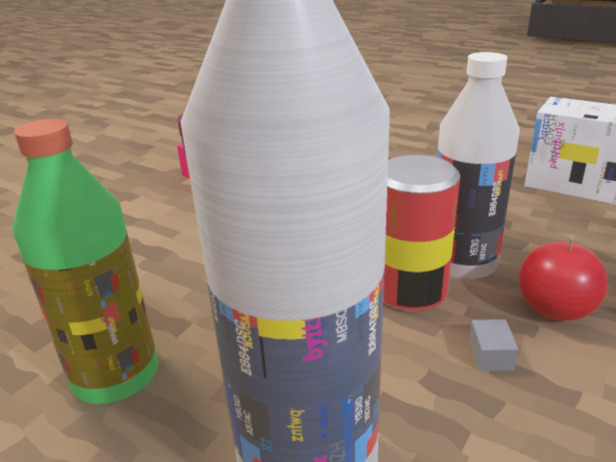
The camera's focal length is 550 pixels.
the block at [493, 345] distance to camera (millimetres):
411
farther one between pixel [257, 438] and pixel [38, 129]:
pixel [38, 129]
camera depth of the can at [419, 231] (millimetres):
433
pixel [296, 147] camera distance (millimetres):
198
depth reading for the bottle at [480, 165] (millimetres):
458
